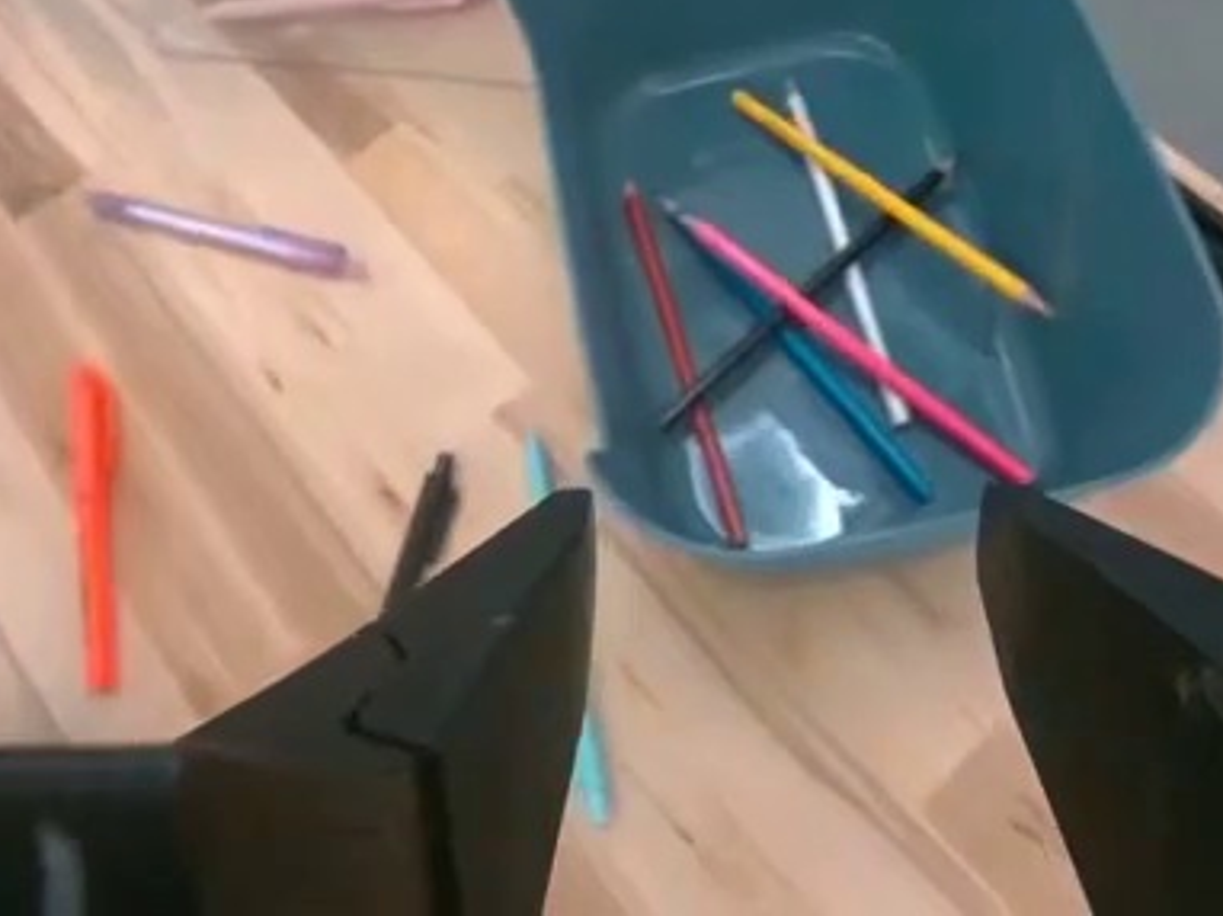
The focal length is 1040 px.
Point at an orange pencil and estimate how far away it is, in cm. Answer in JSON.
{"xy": [91, 385], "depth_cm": 43.8}
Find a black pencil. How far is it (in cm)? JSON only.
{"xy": [753, 344], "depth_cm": 41.6}
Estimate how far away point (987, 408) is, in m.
0.403
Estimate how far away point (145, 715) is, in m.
0.385
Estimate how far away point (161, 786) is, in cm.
3.5
